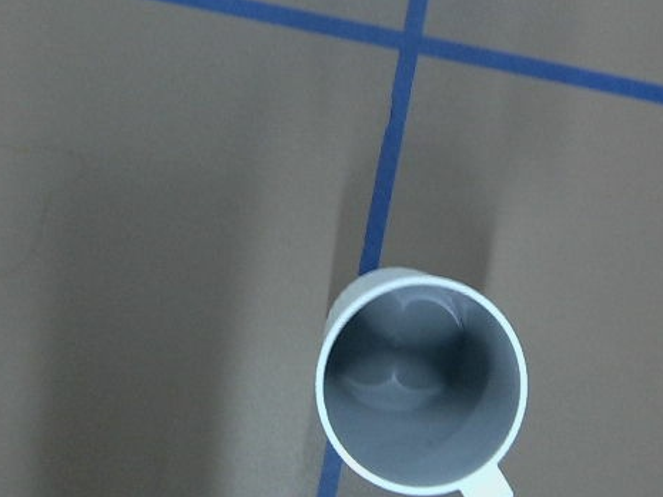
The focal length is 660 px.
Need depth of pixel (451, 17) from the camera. About 34.0 cm
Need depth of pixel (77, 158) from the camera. About 34.1 cm
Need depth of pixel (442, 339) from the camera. About 34.6 cm
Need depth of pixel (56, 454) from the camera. About 34.8 cm
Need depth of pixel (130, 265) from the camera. About 34.4 cm
